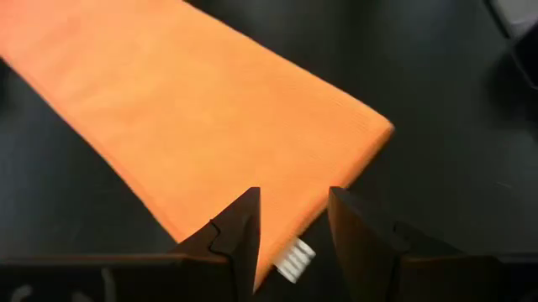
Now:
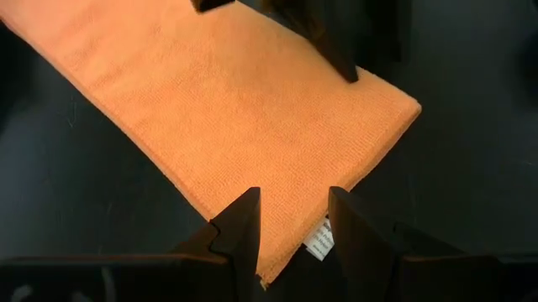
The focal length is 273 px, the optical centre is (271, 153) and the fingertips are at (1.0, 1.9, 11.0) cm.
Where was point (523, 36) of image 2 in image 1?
[488, 61]
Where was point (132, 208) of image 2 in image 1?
[99, 228]
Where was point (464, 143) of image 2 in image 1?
[435, 164]
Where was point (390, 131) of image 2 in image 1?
[365, 145]
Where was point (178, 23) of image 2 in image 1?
[160, 40]
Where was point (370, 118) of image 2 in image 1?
[345, 133]
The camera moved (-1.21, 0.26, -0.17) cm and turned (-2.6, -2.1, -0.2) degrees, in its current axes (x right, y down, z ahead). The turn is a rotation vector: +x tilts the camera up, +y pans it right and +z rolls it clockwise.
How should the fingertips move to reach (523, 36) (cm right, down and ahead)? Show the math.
Same point in image 1: (488, 61)
Lens distortion: small, but there's too little parallax to triangulate reliably
Estimated depth ~ 21.1 cm
Right of the camera ~ 19.7 cm
Down from the camera ~ -9.2 cm
From the fingertips = (right, down, depth) - fingertips = (19.7, -9.2, 21.1) - (1.0, 1.9, 11.0) = (18.7, -11.1, 10.1) cm
Between the fingers? no
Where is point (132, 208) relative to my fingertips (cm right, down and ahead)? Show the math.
Same point in image 1: (99, 228)
Lens distortion: small
Corrected for the turn = (99, 228) rotated by (2.6, 2.1, 0.2) degrees = (114, 213)
Disparity in x = 114 - 132 = -18 px
Pixels from centre = 114 - 271 = -157 px
Depth = (focal length * move right - pixels from centre * move ahead) / disparity = (273 * (-1.21) - (-157) * (-0.17)) / (-18) = (-330.33 - 26.69) / (-18) = -357.02 / (-18) = 19.8 cm
Right of the camera = (x - centre x) * depth / focal length = (132 - 271) * 19.8 / 273 = -10.1 cm
Down from the camera = (y - centre y) * depth / focal length = (208 - 153) * 19.8 / 273 = 4.0 cm
From the fingertips = (right, down, depth) - fingertips = (-10.1, 4.0, 19.8) - (1.0, 1.9, 11.0) = (-11.1, 2.1, 8.8) cm
Between the fingers? no
